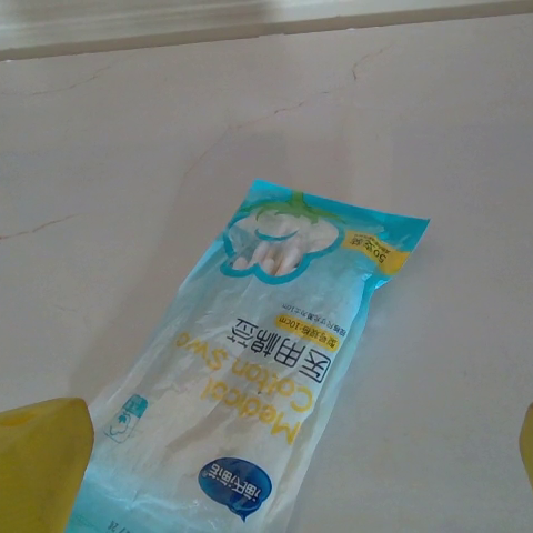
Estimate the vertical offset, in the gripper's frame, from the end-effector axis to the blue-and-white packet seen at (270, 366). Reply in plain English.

In the gripper's frame, the vertical correction needed to align with the blue-and-white packet seen at (270, 366) is 3.5 centimetres down.

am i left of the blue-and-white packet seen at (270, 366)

no

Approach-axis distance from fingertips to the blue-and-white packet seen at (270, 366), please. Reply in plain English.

The approach depth from the fingertips to the blue-and-white packet seen at (270, 366) is about 6.0 centimetres.

